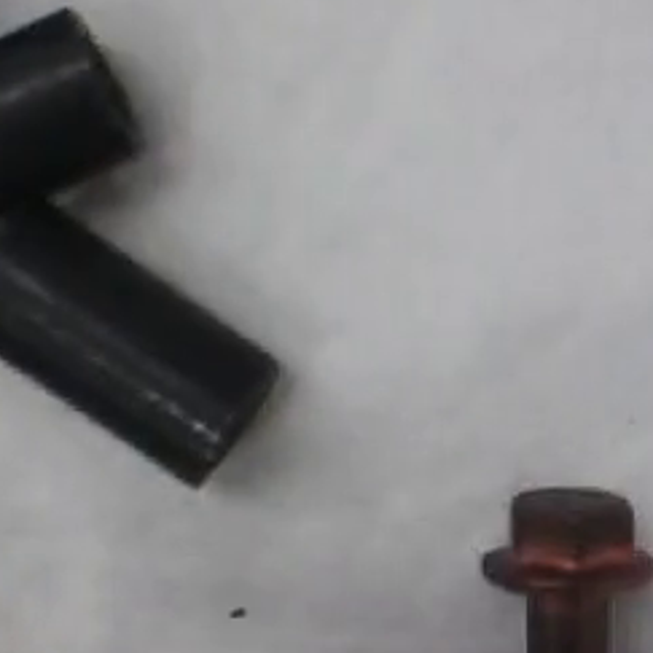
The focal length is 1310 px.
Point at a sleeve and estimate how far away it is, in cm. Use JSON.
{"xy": [116, 339], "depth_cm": 13.9}
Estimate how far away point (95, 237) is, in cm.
14.4
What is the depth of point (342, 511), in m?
0.151
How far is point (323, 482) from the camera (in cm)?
15.0
